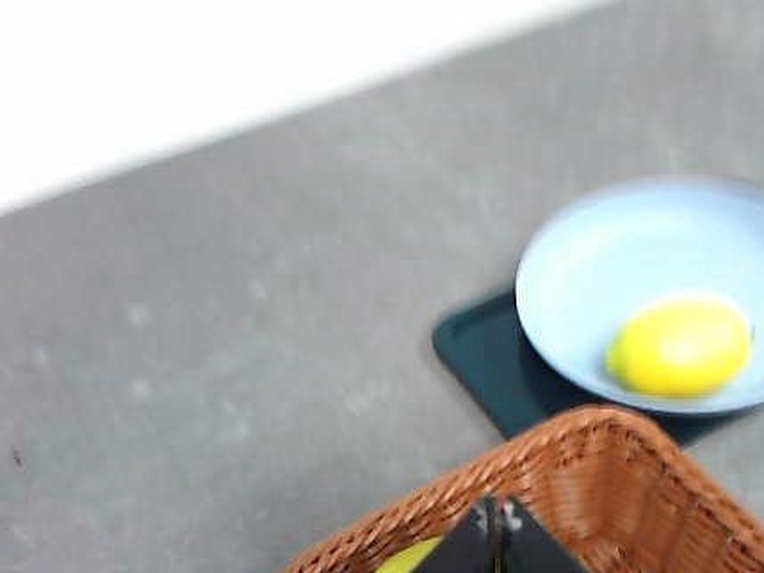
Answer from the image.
The black tray seen at (481, 346) is the destination. Which way should the lemon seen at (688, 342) be pushed: left or right?
Left
Which side of the image would the plate seen at (629, 244) move toward on its way to the black tray seen at (481, 346), the left or the right?
Left
Taking the lemon as the starting point, is the wicker basket seen at (604, 479) up or down in the frame?
Down
